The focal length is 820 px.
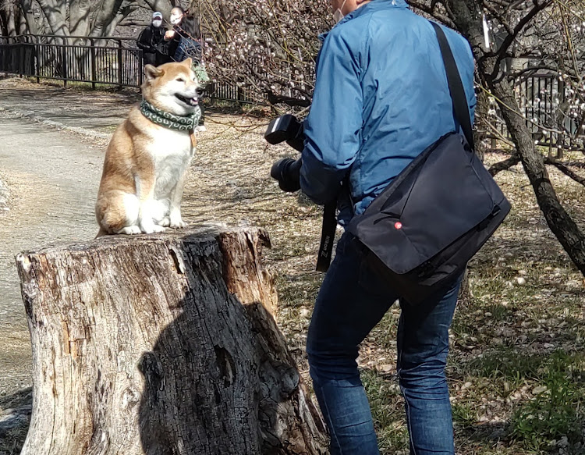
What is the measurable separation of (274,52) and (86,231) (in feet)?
9.79

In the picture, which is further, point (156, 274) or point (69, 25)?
point (69, 25)

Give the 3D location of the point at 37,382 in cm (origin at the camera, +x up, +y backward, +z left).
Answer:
(-72, -382, 119)

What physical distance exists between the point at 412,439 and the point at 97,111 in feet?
57.4

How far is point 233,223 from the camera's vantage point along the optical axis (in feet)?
14.6

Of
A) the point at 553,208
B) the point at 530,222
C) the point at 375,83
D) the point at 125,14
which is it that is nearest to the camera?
the point at 375,83

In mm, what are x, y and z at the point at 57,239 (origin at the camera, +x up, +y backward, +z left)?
(-129, -9078, 2600)

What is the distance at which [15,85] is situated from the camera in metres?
25.6

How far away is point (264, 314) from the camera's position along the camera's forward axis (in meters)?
4.14

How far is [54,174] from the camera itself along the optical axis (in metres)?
12.8

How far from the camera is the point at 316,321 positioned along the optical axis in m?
3.03

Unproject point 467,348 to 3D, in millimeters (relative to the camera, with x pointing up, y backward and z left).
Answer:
(-819, -5562, -1186)

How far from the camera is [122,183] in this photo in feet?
15.3

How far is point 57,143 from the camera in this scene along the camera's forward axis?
15453 mm

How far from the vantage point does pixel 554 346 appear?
5.32m

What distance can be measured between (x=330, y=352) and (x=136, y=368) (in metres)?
1.14

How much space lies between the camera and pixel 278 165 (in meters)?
3.25

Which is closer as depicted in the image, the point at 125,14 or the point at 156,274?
the point at 156,274

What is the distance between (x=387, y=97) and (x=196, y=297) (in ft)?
5.21

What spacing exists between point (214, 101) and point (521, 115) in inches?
590

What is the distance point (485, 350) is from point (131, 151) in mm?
2659

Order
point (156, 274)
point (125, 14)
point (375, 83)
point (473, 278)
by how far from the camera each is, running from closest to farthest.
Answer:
1. point (375, 83)
2. point (156, 274)
3. point (473, 278)
4. point (125, 14)
